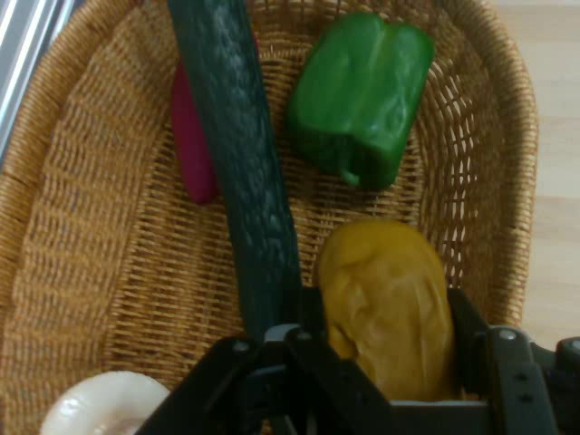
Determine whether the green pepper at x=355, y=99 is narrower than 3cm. Nope.
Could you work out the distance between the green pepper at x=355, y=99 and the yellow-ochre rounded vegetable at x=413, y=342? The actual distance between the green pepper at x=355, y=99 and the yellow-ochre rounded vegetable at x=413, y=342 is close to 15.0cm.
